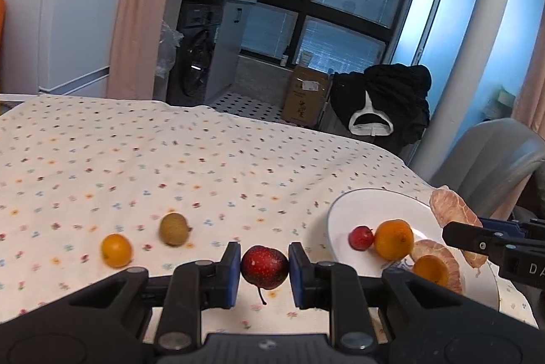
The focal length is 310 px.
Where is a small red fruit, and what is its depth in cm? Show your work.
Position in the image: (361, 237)
Opposite edges: (351, 247), (370, 229)
Size in the image = √((370 - 351)² + (247 - 229)²) = 26 px
Physical size ≈ 2.6 cm
Depth = focal length · physical size / size in the image = 310 · 2.6 / 26 = 31.0 cm
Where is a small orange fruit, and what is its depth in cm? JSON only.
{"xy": [393, 239], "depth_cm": 28.6}
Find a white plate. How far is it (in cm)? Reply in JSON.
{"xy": [361, 206], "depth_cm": 32.9}
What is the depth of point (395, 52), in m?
2.226
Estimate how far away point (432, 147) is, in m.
1.210
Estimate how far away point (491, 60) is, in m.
0.981
